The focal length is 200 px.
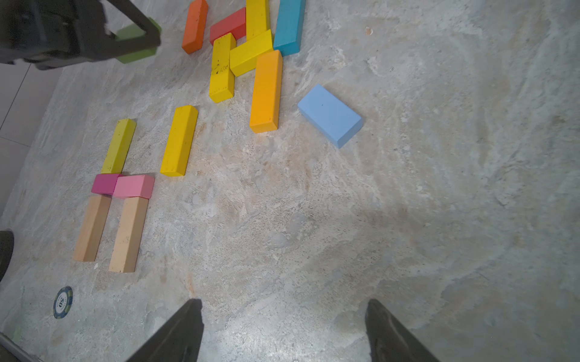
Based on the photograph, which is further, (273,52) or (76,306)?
(76,306)

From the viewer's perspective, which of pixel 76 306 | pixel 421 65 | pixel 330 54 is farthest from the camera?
pixel 76 306

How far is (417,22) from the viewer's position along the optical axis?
197mm

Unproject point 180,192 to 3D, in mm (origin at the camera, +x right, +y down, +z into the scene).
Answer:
(-130, 2, 264)

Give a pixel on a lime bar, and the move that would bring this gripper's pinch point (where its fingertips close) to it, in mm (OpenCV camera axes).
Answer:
[120,145], offset (-256, -119, 228)

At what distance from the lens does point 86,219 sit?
30.8 cm

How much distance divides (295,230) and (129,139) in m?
0.32

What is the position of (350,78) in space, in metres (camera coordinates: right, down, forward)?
(0.072, -0.108, 0.209)

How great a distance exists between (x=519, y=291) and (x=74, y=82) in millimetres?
824

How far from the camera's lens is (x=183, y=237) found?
242mm

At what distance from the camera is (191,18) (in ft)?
1.08

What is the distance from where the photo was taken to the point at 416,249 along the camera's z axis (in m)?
0.15

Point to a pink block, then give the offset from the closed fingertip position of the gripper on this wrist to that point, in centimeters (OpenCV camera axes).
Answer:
[135,186], offset (-20.2, -5.7, 18.5)

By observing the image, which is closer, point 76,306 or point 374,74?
point 374,74

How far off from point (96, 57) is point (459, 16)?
314mm

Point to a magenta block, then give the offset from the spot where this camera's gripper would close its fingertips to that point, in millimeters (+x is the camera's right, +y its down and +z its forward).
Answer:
(104, 184), offset (-269, -60, 215)

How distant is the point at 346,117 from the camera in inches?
7.23

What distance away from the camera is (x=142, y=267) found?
0.26m

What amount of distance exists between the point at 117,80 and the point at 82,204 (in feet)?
0.79

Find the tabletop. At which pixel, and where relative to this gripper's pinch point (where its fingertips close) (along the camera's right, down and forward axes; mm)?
(408, 219), offset (99, -30, 64)

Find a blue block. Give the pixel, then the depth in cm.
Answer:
(330, 113), 19.1 cm

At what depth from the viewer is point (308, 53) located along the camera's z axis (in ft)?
0.78
